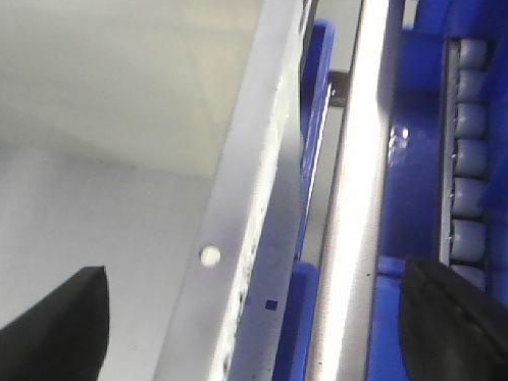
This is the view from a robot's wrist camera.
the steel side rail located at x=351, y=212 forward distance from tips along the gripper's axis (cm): 22.6
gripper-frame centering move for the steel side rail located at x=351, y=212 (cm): right: 7.0, then down: 9.3
